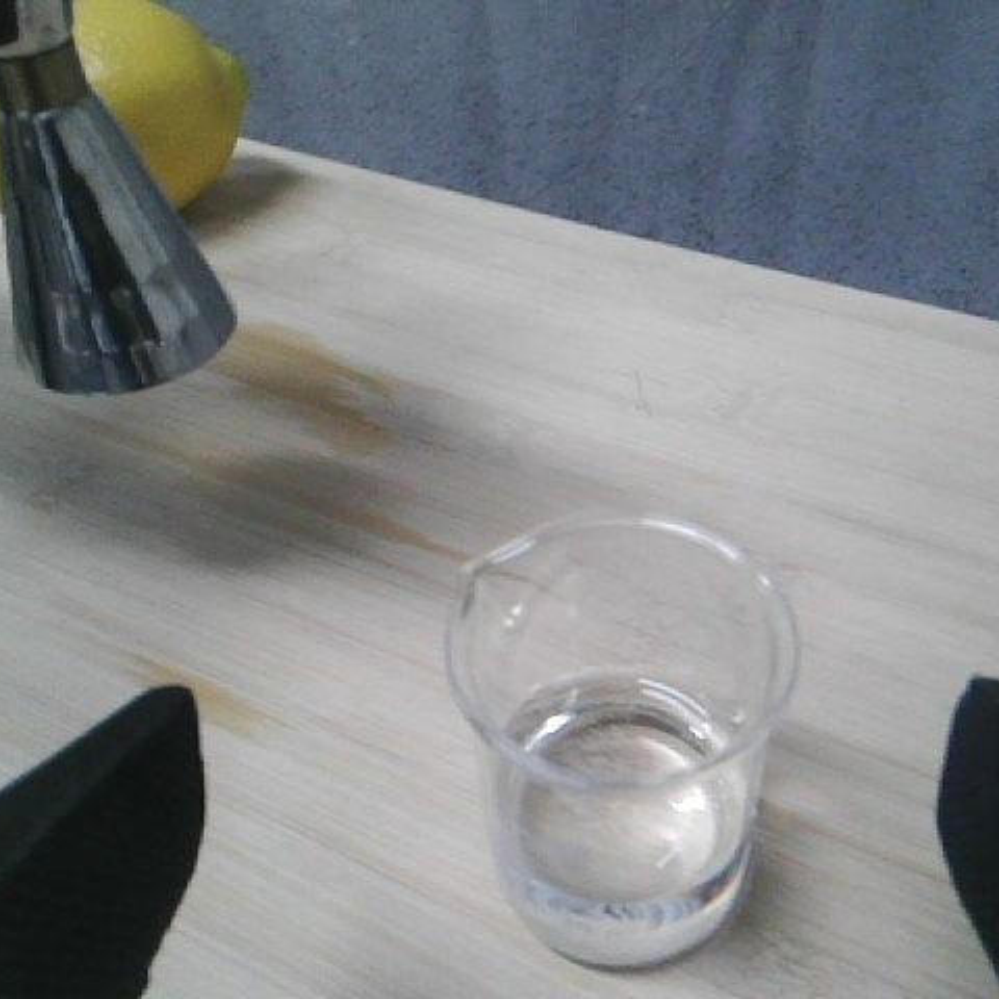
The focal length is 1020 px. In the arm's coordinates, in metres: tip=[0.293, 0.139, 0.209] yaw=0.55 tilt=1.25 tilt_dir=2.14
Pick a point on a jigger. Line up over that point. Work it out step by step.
Jigger: at (107, 273)
Where the gripper would land: below the image
Offset right in the image ≈ -0.085 m
Offset up in the image ≈ 0.098 m
Image right, in the arm's axes = (cos(yaw), sin(yaw)) = (cos(0.55), sin(0.55)) = (0.853, 0.523)
Image up, in the arm's axes = (-sin(yaw), cos(yaw)) = (-0.523, 0.853)
Move = offset right × image right + offset up × image up = -0.085 × (0.853, 0.523) + 0.098 × (-0.523, 0.853) = (-0.124, 0.039) m
Target = tip + move = (0.293, 0.139) + (-0.124, 0.039) = (0.169, 0.178) m
Length of the move = √((-0.124)² + 0.039²) = 0.130 m
Lined up already (within 0.02 m)? 0.130 ≥ 0.02, so no
